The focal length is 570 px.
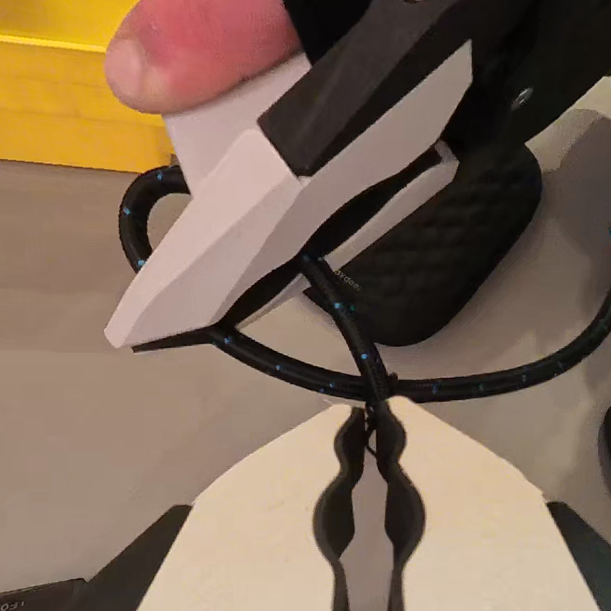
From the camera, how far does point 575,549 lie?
0.074 metres

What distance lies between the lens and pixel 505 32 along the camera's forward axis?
126mm

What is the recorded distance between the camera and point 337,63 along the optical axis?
0.117 m

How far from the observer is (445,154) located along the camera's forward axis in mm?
162

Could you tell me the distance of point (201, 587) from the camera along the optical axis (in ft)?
0.242

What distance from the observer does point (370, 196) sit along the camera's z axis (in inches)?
6.26

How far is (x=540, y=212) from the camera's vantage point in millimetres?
420

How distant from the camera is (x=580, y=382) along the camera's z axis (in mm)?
361
